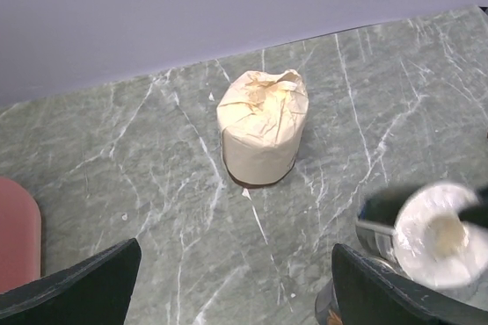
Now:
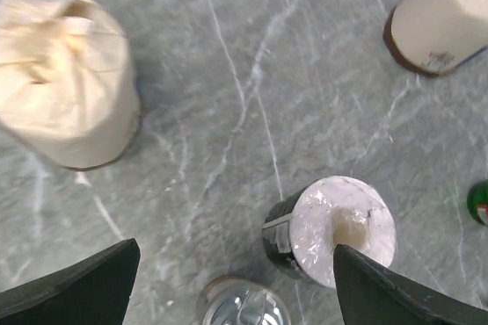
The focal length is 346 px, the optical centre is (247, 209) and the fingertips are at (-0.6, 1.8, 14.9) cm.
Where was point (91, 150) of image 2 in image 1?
[267, 165]
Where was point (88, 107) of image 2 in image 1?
[281, 130]
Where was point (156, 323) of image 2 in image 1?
[279, 309]
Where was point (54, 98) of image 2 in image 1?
[265, 122]
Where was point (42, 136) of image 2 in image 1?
[250, 143]
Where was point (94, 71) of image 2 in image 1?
[290, 111]
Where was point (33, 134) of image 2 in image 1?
[245, 141]
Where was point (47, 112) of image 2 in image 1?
[258, 129]
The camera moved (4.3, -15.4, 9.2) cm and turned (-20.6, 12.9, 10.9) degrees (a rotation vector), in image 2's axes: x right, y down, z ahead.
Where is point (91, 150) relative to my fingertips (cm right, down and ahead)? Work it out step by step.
Match in image 1: (267, 165)
Lens distortion: small
Corrected for the turn = (267, 165) rotated by (20.6, -12.9, -10.9) degrees = (163, 29)
Parallax in y = 29 - 150 = -121 px
Pixels from centre = 29 - 209 = -180 px
Depth = (focal length * move down - pixels from centre * move ahead) / parallax = (346 * (-15.4) - (-180) * 9.2) / (-121) = (-5328.4 - (-1656)) / (-121) = -3672.4 / (-121) = 30.4 cm
Right of the camera ~ -13.9 cm
Down from the camera ~ -5.2 cm
From the fingertips = (right, down, depth) - fingertips = (-13.9, -5.2, 30.4) - (-0.6, 1.8, 14.9) = (-13.3, -7.0, 15.5) cm
Between the fingers? no
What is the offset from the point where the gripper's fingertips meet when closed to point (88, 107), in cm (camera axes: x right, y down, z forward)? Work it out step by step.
Match in image 1: (281, 130)
Lens distortion: small
Corrected for the turn = (281, 130) rotated by (20.6, -12.9, -10.9) degrees = (169, -19)
Parallax in y = -19 - 107 = -126 px
Pixels from centre = -19 - 209 = -228 px
Depth = (focal length * move down - pixels from centre * move ahead) / parallax = (346 * (-15.4) - (-228) * 9.2) / (-126) = (-5328.4 - (-2097.6)) / (-126) = -3230.8 / (-126) = 25.6 cm
Right of the camera = (x - centre x) * depth / focal length = (88 - 247) * 25.6 / 346 = -11.8 cm
Down from the camera = (y - centre y) * depth / focal length = (107 - 209) * 25.6 / 346 = -7.5 cm
From the fingertips = (right, down, depth) - fingertips = (-11.8, -7.5, 25.6) - (-0.6, 1.8, 14.9) = (-11.2, -9.3, 10.7) cm
Between the fingers? no
